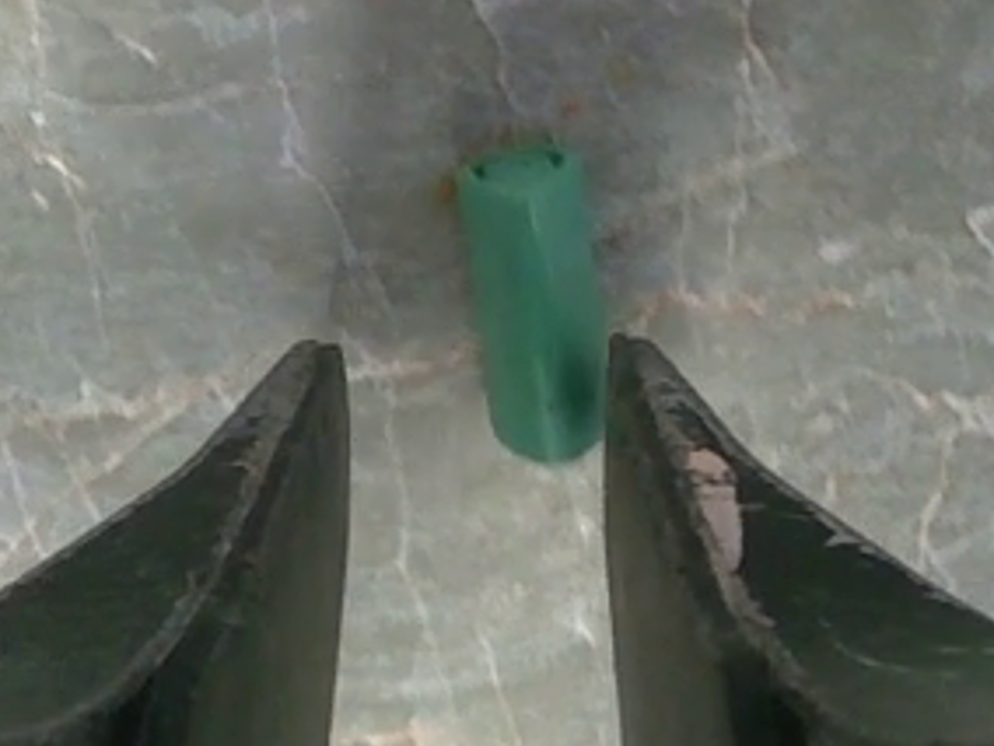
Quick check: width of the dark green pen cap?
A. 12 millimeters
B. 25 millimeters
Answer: A
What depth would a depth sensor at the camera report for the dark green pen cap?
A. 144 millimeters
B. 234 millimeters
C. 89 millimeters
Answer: A
